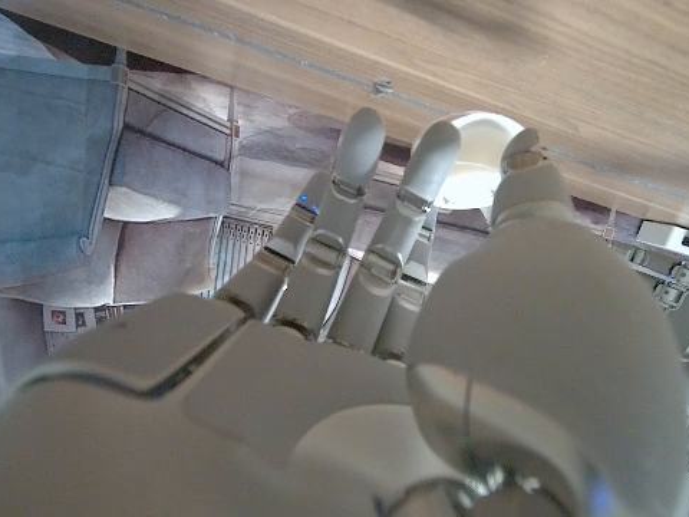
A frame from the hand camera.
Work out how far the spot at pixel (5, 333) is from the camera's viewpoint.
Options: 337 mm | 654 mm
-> 654 mm
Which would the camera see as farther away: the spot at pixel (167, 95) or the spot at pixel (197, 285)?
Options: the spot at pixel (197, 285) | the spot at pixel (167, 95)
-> the spot at pixel (197, 285)
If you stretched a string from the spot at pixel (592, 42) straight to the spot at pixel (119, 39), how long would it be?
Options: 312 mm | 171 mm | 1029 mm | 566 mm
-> 566 mm
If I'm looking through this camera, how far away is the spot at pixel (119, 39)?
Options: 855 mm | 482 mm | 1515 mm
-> 482 mm
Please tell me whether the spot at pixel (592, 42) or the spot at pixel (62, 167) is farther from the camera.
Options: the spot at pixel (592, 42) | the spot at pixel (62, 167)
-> the spot at pixel (62, 167)
